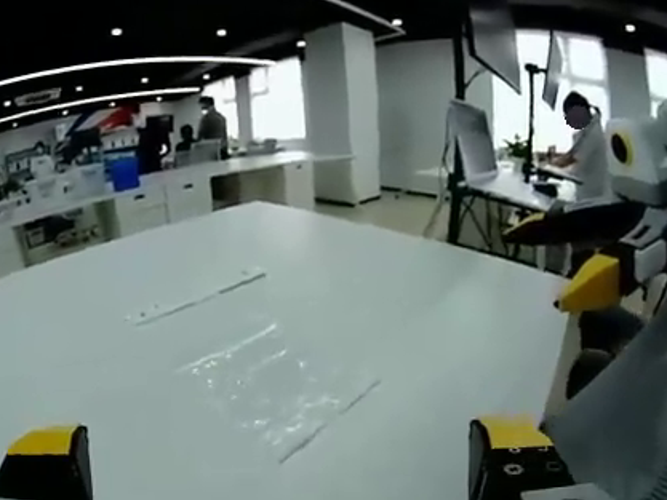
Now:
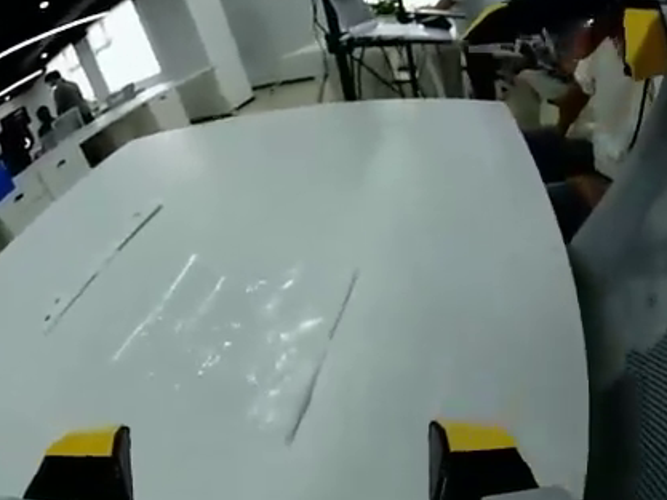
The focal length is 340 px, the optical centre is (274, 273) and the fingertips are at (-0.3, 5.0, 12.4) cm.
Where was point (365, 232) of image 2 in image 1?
[402, 356]
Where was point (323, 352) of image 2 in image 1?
[327, 422]
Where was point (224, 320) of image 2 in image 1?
[272, 377]
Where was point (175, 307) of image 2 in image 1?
[242, 354]
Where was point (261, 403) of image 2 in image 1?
[273, 435]
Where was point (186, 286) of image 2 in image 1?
[258, 343]
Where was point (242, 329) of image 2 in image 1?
[281, 387]
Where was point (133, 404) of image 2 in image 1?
[170, 415]
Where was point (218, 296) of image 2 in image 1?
[277, 359]
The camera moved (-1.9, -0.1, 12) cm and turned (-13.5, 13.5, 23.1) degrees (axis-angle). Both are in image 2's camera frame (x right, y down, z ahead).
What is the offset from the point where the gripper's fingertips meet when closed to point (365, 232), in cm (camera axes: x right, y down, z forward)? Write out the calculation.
Match in image 1: (402, 356)
Lens distortion: too large to triangulate
Estimated depth ≈ 35.2 cm
Right of the camera ≈ 9.7 cm
Down from the camera ≈ -4.4 cm
Offset = (right, down, depth) − fingertips = (9.7, -4.4, 35.2) − (-0.3, 5.0, 12.4) = (10.0, -9.4, 22.8) cm
Between the fingers? no
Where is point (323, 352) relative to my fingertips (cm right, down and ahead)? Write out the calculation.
Match in image 1: (327, 422)
Lens distortion: too large to triangulate
Estimated depth ≈ 25.9 cm
Right of the camera ≈ 3.8 cm
Down from the camera ≈ 6.2 cm
Offset = (right, down, depth) − fingertips = (3.8, 6.2, 25.9) − (-0.3, 5.0, 12.4) = (4.1, 1.2, 13.5) cm
Between the fingers? no
